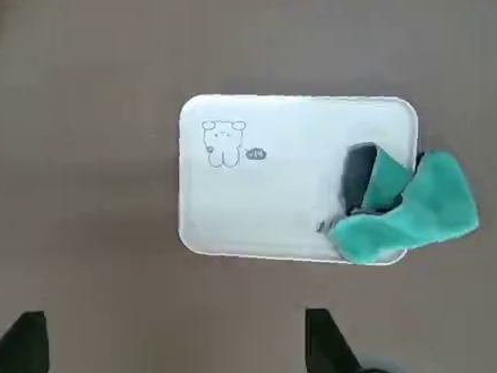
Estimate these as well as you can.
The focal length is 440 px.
Query: distance gripper fingertips→the fluffy teal-green terry cloth at <400, 208>? In centimetres, please.
Result: 44.4 cm.
